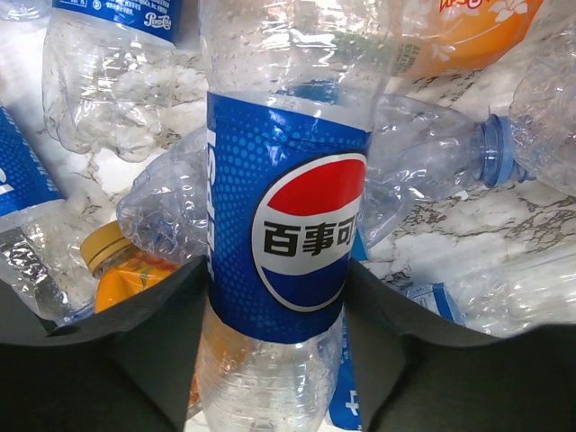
The point at column 541, row 67 appears at a camera distance of 15 cm.
As far as I can tell, the point at column 419, row 14 is 12 cm from the camera.
Seen from the camera, the point at column 162, row 41 lies at a depth of 17 cm.
The estimated depth of the point at column 563, row 220 from the camera is 18 cm.
As the crow flies, the point at column 419, row 14 to the point at column 541, row 67 is 7 cm.
The range from the camera to the point at column 490, row 134 is 15 cm.
Measured from the camera, the farther of the point at column 496, row 157 and the point at column 128, row 61 is the point at column 128, row 61.
A string stretched from the point at column 490, row 134 to the point at column 162, row 41 would measure 16 cm.
